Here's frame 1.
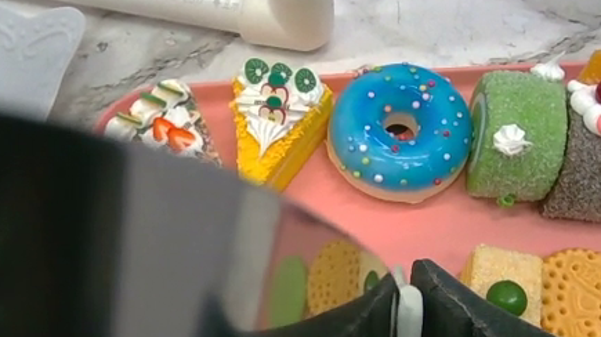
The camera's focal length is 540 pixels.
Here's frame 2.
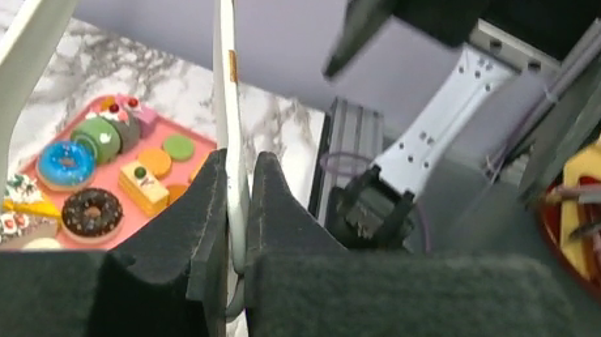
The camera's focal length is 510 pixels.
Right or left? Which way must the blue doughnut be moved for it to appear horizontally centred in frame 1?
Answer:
left
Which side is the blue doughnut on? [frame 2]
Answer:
left
